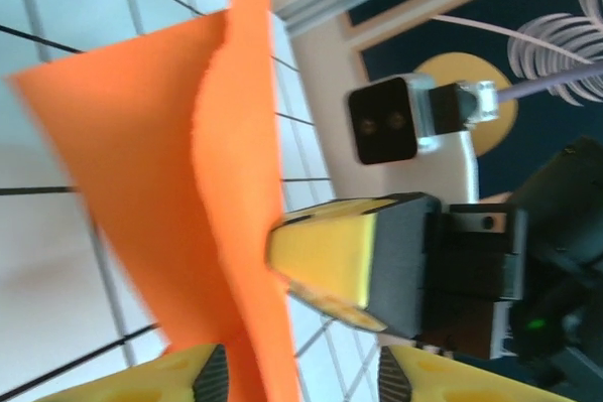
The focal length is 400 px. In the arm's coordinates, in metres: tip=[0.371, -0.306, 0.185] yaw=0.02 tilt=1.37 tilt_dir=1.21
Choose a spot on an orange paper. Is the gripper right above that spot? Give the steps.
Orange paper: pixel (156, 120)
Spot straight below the gripper: left of the image
Offset right in the image ≈ -0.035 m, ignoring height (the point only appears right of the landing spot because of the viewpoint)
Offset up in the image ≈ 0.073 m
Image right, in the arm's axes = (cos(yaw), sin(yaw)) = (cos(0.02), sin(0.02)) = (1.000, 0.020)
Image up, in the arm's axes = (-sin(yaw), cos(yaw)) = (-0.020, 1.000)
Move = offset right * image right + offset up * image up = -0.035 * (1.000, 0.020) + 0.073 * (-0.020, 1.000) = (-0.036, 0.072) m
Goal = tip + move = (0.371, -0.306) + (-0.036, 0.072) = (0.335, -0.234) m
Distance to move = sqrt((-0.036)^2 + 0.072^2) = 0.080 m
Lined up (within 0.02 m)? 0.080 >= 0.02, so no
